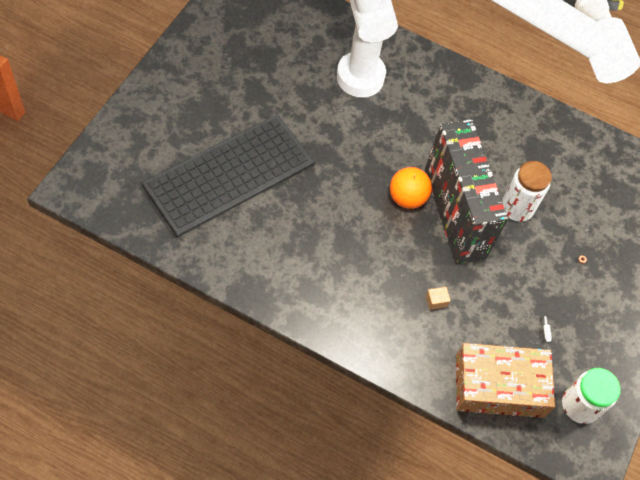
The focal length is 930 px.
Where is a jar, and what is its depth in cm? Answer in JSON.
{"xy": [526, 190], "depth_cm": 167.0}
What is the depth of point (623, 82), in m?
2.745
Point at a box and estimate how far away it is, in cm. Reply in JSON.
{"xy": [504, 380], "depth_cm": 154.6}
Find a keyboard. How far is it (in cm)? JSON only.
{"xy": [227, 175], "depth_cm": 173.6}
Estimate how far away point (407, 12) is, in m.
2.798
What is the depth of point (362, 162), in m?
1.794
